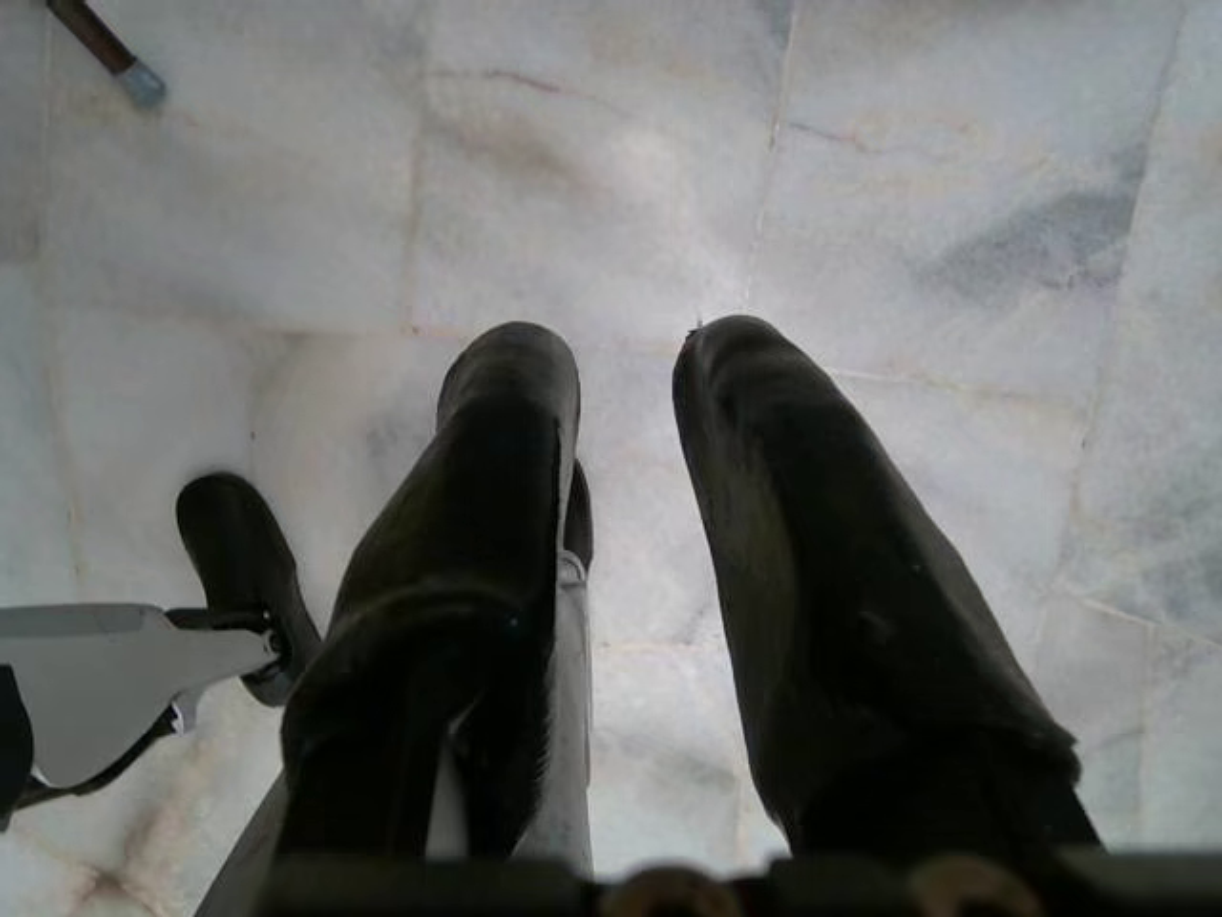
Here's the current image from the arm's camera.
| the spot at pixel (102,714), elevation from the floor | 0.255 m |
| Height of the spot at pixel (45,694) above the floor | 0.287 m |
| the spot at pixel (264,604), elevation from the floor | 0.048 m |
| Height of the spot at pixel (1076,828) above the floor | 0.572 m |
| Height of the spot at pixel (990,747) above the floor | 0.567 m |
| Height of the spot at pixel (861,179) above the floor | 0.000 m |
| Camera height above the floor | 0.632 m |
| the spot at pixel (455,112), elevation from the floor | 0.000 m |
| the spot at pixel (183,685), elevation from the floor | 0.187 m |
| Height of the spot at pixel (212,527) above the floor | 0.028 m |
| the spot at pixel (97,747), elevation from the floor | 0.261 m |
